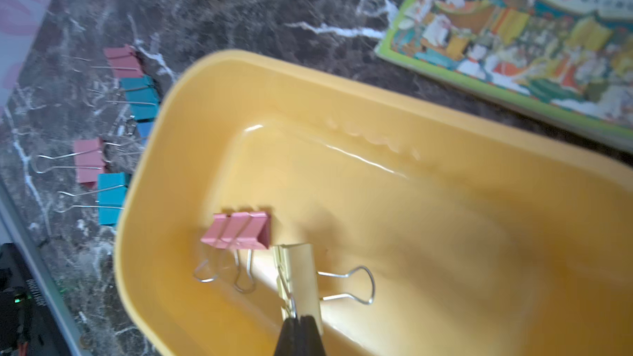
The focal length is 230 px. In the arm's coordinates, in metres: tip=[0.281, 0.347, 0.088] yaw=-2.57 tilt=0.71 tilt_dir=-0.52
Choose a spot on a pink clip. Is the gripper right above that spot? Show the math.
Pink clip: at (124, 63)
Where the gripper would land: (334, 292)
Error right in the picture ≈ -0.224 m
Error up in the picture ≈ 0.207 m
Picture right, in the arm's axes = (cos(yaw), sin(yaw)) = (cos(-2.57), sin(-2.57)) = (-0.841, -0.541)
Picture up, in the arm's axes = (-sin(yaw), cos(yaw)) = (0.541, -0.841)
Move = error right × picture right + error up × picture up = -0.224 × (-0.841, -0.541) + 0.207 × (0.541, -0.841) = (0.300, -0.053) m
Target = tip + move = (0.281, 0.347) + (0.300, -0.053) = (0.581, 0.294) m
Length of the move = √(0.300² + (-0.053)²) = 0.305 m
Lined up (within 0.02 m)? 0.305 ≥ 0.02, so no
